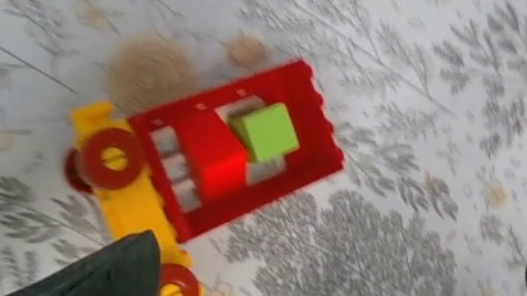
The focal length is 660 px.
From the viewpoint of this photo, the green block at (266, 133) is 0.339 m away.
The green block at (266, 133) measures 0.027 m across.
